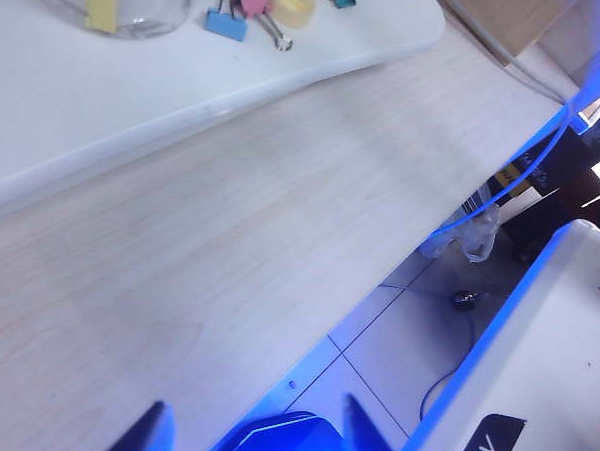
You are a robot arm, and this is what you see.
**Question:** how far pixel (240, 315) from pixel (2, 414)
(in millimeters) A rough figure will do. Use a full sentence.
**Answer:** The real-world distance between pixel (240, 315) and pixel (2, 414) is approximately 127 millimetres.

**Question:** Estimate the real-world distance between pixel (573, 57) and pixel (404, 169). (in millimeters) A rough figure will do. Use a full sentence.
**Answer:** The distance from pixel (573, 57) to pixel (404, 169) is 399 millimetres.

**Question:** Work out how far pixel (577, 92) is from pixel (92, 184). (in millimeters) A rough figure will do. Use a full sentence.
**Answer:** The distance separating pixel (577, 92) and pixel (92, 184) is roughly 642 millimetres.

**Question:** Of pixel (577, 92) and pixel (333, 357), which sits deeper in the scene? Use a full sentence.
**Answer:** Between pixel (577, 92) and pixel (333, 357), the one lying at greater depth is pixel (333, 357).

